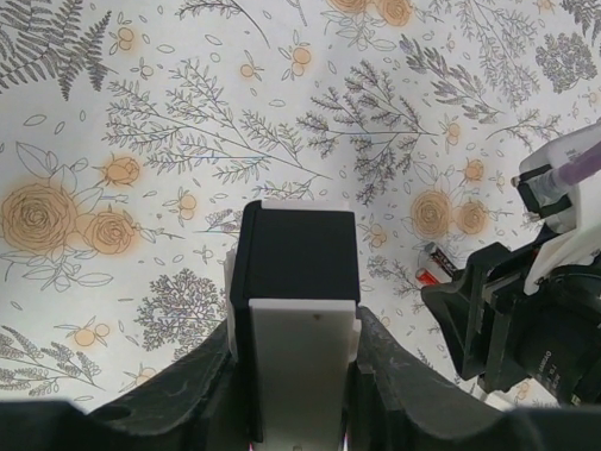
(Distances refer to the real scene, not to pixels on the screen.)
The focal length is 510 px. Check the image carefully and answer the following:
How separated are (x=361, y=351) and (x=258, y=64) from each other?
0.949ft

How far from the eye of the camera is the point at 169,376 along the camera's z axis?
0.089m

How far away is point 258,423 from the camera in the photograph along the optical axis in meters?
0.115

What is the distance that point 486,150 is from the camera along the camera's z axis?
42.8 centimetres

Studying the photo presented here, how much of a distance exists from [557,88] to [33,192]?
1.406ft

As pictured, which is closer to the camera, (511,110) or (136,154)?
(136,154)

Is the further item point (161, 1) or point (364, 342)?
point (161, 1)

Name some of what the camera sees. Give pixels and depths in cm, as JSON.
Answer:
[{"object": "remote control", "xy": [298, 306], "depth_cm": 9.3}]

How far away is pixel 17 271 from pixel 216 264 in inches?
4.67

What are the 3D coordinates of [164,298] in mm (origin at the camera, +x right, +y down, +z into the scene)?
(-89, 48, 336)

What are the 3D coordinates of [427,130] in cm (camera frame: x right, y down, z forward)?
(10.1, -7.5, 40.7)

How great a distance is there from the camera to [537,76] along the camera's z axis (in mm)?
447

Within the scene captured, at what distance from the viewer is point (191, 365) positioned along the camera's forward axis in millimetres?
94

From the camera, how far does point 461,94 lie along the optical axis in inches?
16.45

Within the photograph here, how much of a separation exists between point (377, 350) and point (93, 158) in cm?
26.8

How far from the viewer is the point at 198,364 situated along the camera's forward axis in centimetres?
9.5

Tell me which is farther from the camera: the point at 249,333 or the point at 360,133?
the point at 360,133

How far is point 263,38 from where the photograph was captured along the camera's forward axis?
358mm
